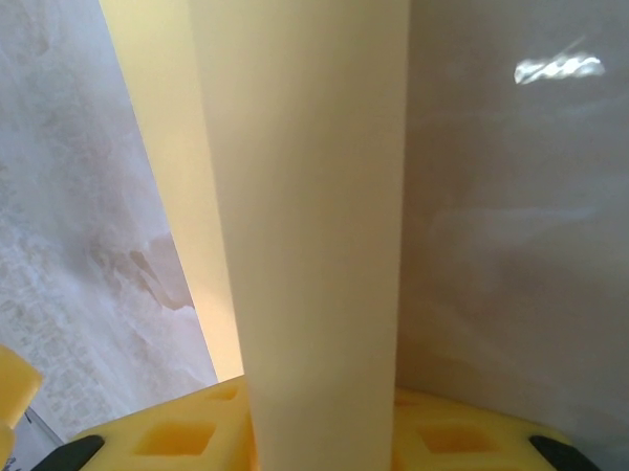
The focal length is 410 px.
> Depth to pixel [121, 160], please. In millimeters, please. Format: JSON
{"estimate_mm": 117}
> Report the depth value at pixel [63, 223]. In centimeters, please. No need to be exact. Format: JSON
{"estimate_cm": 17}
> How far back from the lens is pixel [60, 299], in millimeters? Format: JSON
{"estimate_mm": 215}
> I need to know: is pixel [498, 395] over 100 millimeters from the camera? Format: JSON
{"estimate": false}
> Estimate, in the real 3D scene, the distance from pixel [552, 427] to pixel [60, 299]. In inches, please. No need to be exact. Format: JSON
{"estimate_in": 9}
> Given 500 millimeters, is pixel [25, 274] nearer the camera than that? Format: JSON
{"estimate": true}
